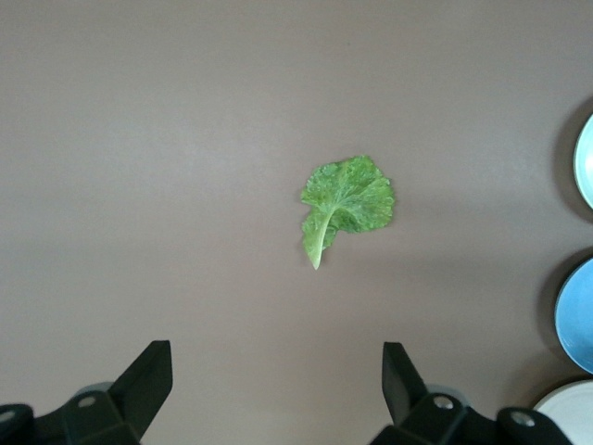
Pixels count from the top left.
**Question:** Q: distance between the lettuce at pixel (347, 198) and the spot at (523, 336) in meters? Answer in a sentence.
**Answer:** The distance from the lettuce at pixel (347, 198) to the spot at (523, 336) is 0.340 m.

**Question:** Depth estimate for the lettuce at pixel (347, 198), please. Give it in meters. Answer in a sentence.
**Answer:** From the viewpoint of this photo, the lettuce at pixel (347, 198) is 0.512 m away.

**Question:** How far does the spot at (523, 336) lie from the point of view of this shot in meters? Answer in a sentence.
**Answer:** Looking through the camera, the spot at (523, 336) is about 0.537 m away.

